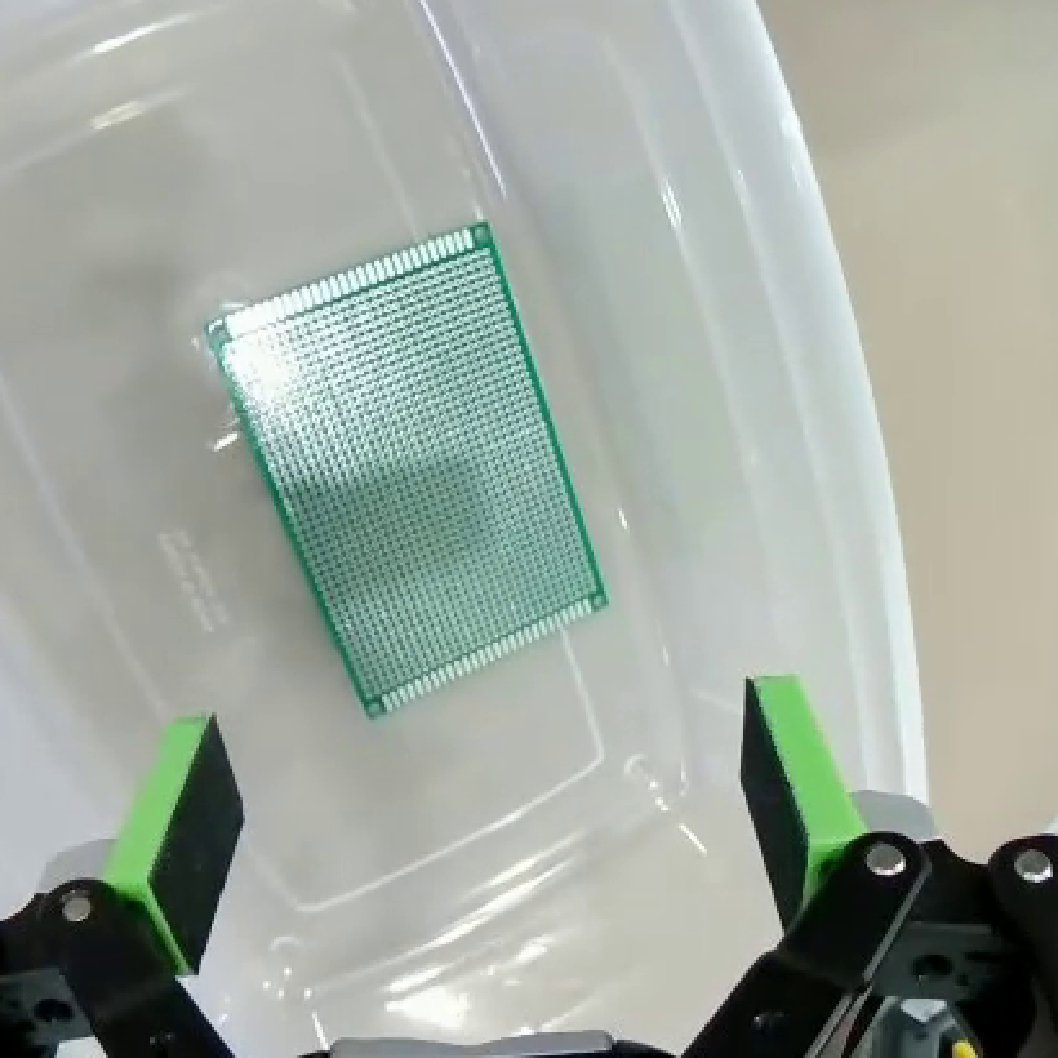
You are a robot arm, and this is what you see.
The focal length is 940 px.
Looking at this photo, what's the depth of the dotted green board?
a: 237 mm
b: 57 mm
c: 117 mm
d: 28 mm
a
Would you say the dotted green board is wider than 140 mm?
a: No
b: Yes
a
